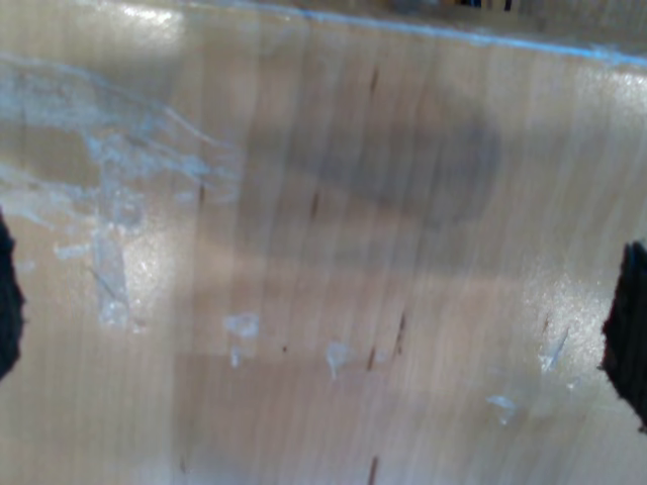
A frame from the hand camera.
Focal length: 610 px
The distance from the camera to the spot at pixel (544, 341) is 0.124 m.
Taking depth into account, the spot at pixel (570, 278) and the spot at pixel (544, 341) are 0.015 m apart.
The vector from the spot at pixel (275, 93) to the spot at pixel (43, 330) has a length of 0.066 m.
The range from the camera to the spot at pixel (422, 354) is 0.125 m.
